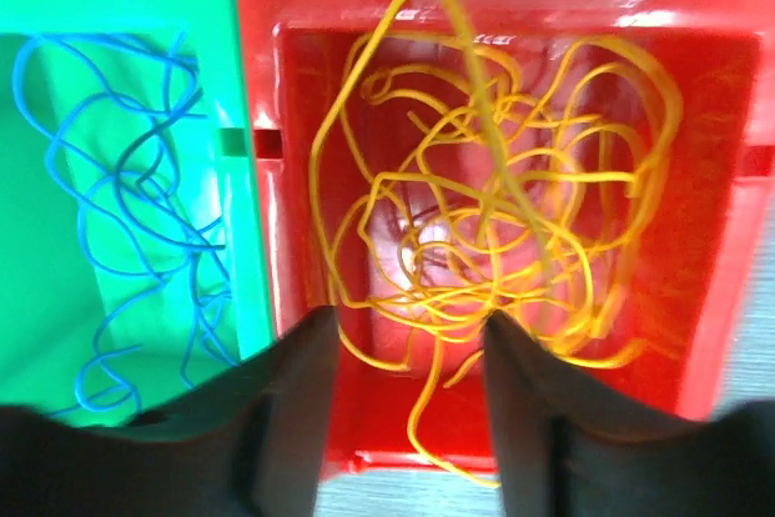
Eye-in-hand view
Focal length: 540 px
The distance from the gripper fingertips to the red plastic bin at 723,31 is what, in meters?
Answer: About 0.098 m.
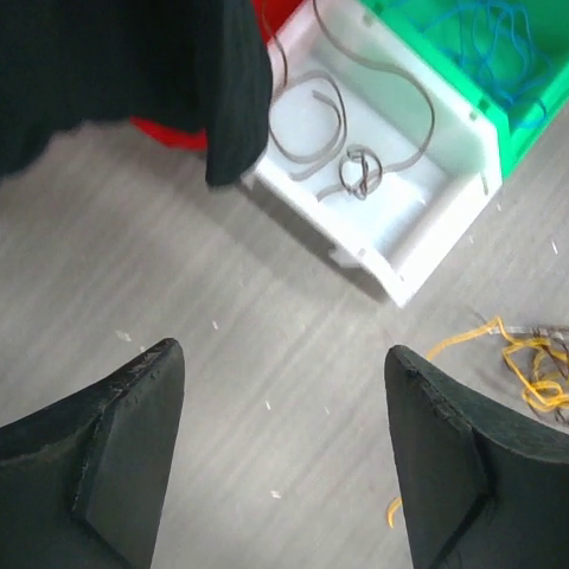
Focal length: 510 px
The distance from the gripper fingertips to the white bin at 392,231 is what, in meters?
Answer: About 0.266 m.
